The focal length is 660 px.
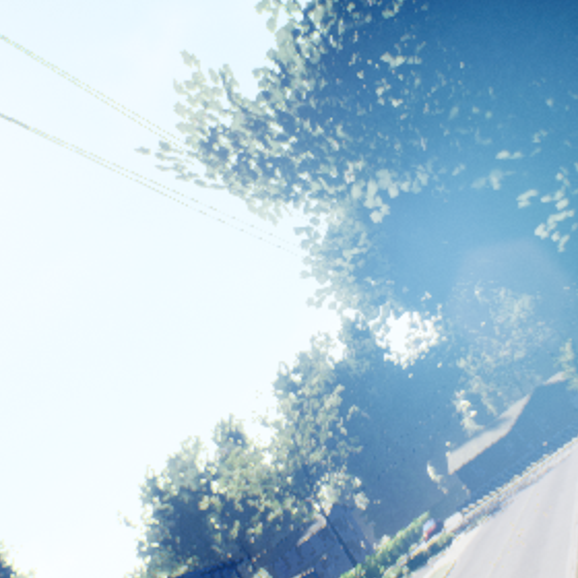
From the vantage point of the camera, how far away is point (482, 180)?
52.4ft

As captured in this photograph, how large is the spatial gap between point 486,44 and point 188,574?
40.5m

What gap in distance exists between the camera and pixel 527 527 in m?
31.2

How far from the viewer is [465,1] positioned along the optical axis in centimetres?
1157

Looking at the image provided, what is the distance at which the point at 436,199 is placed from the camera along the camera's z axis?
1743 centimetres

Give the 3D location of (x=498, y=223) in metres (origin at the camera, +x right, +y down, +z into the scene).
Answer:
(5.46, -1.69, 16.49)

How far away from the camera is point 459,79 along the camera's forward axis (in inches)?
497

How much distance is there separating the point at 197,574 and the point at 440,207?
34.6 metres

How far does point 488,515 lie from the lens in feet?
166

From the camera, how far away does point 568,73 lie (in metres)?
10.9

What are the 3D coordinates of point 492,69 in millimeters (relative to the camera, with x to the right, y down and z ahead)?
(3641, -3899, 11262)

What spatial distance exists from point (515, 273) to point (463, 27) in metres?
6.09

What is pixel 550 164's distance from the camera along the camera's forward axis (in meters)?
15.8

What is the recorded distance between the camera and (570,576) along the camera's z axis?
17.6 m

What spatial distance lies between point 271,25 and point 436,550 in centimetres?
4769

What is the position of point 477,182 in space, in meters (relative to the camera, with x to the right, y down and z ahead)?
(4.78, -2.66, 16.00)
